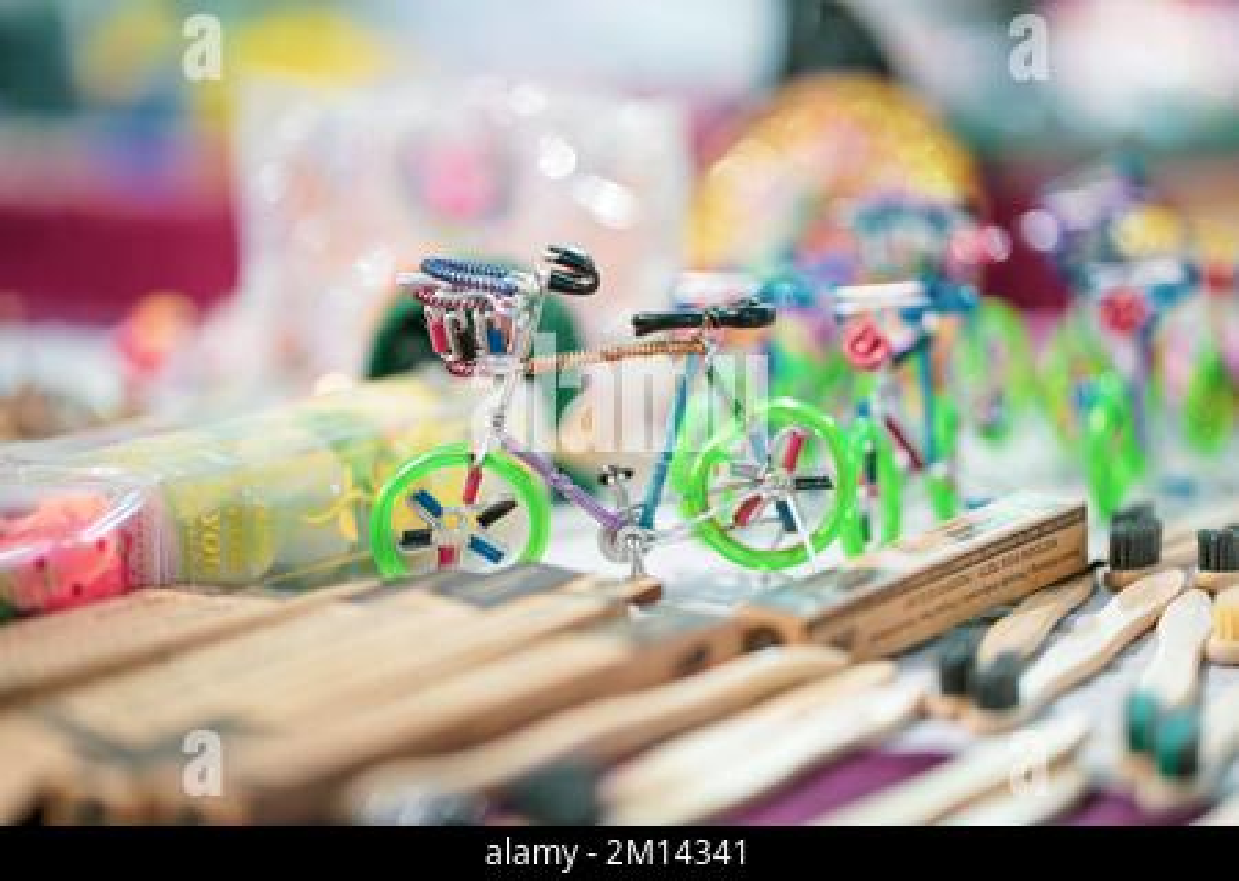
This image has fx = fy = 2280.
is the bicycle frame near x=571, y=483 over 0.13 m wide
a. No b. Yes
a
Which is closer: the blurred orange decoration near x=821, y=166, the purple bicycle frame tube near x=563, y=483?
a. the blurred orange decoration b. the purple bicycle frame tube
b
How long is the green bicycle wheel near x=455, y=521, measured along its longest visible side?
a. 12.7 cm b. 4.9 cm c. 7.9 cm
b
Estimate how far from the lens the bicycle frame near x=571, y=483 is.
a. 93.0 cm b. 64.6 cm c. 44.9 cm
b
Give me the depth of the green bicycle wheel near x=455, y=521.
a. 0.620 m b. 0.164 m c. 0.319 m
a
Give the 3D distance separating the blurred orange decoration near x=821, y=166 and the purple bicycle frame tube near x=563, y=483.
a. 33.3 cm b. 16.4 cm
a
